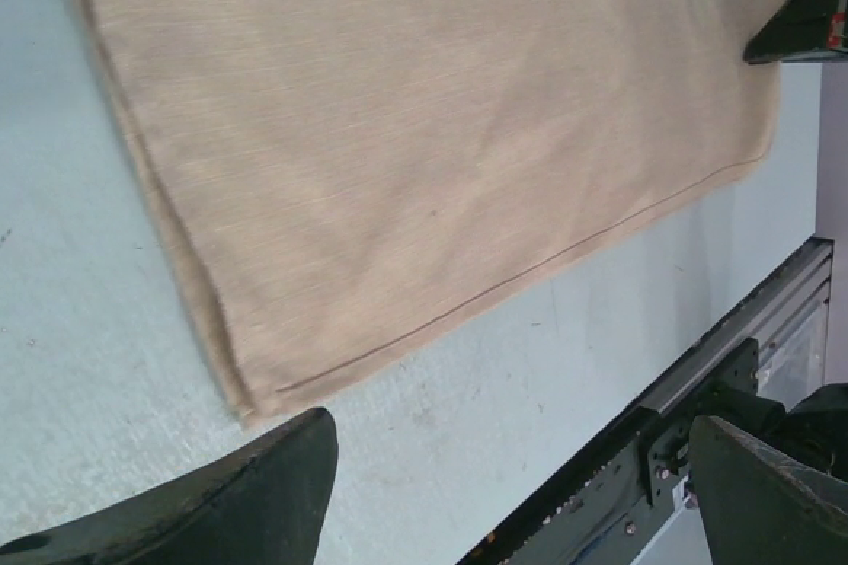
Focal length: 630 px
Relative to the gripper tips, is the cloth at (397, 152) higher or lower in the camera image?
higher
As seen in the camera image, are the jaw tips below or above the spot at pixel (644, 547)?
above
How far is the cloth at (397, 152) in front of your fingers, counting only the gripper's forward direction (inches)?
6.8 in
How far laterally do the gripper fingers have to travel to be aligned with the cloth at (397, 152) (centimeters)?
5.2 cm to the left
